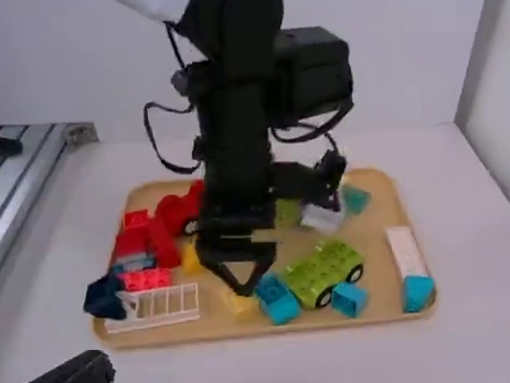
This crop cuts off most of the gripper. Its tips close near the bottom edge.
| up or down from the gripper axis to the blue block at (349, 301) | Down |
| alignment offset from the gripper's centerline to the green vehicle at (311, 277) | Left 0.8 cm and down 20.4 cm |
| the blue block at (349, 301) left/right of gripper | Right |
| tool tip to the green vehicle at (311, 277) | 39.3 cm |
